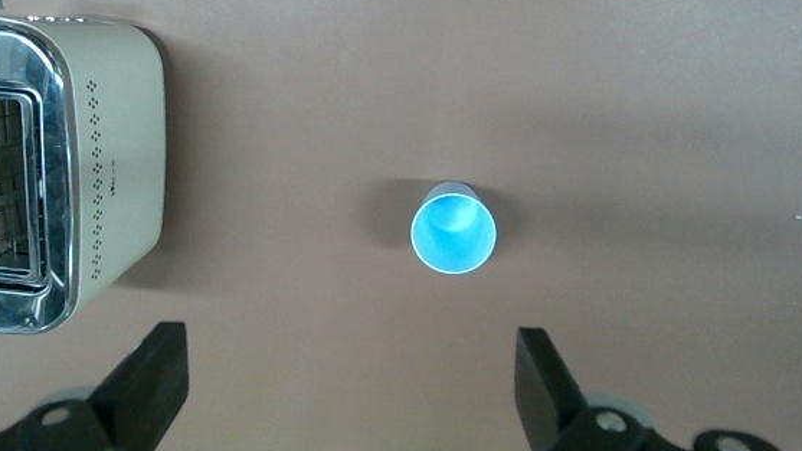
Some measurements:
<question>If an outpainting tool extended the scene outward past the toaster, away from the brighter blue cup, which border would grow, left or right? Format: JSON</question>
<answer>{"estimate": "left"}</answer>
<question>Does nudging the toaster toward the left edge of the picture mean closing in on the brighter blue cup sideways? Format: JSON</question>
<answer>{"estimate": "no"}</answer>
